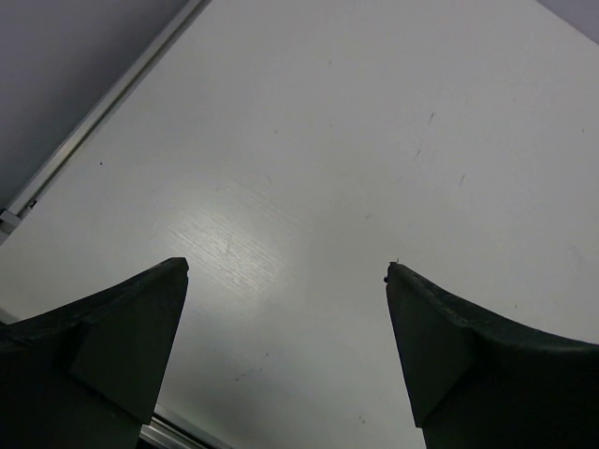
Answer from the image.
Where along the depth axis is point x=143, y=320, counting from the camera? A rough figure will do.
Seen from the camera, point x=143, y=320 lies at a depth of 11 cm.
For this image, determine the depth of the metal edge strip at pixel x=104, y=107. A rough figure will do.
The metal edge strip at pixel x=104, y=107 lies at roughly 38 cm from the camera.
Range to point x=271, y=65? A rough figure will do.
Seen from the camera, point x=271, y=65 lies at a depth of 42 cm.
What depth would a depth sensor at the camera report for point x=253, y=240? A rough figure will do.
In this image, the depth of point x=253, y=240 is roughly 38 cm.
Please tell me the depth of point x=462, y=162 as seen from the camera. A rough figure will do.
The picture puts point x=462, y=162 at a depth of 45 cm.
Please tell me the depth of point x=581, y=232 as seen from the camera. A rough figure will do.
The depth of point x=581, y=232 is 46 cm.
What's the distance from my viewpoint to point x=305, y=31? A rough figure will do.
The picture puts point x=305, y=31 at a depth of 44 cm.
